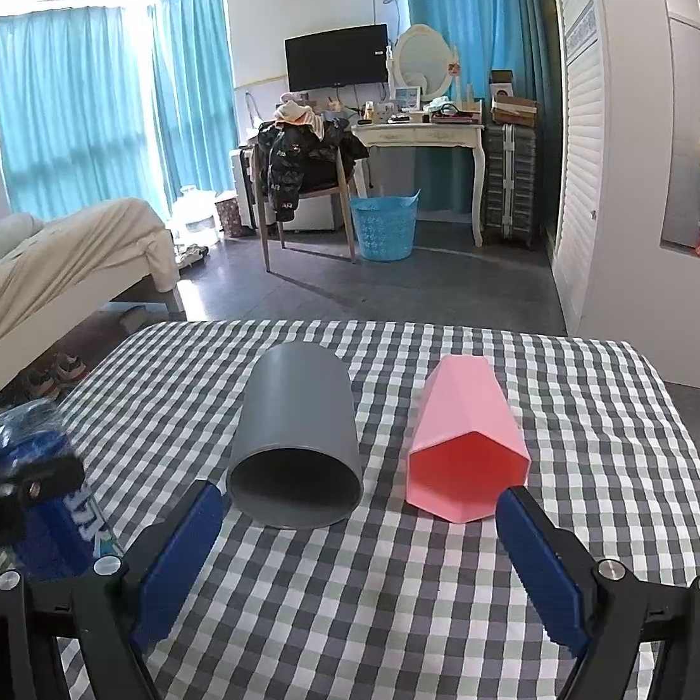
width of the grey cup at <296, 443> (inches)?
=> 2.5
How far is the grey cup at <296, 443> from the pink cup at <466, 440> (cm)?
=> 7.9
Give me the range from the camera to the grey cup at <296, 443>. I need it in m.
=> 0.176
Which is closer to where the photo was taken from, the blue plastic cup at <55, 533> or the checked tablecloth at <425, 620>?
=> blue plastic cup
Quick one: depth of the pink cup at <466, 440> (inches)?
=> 7.0
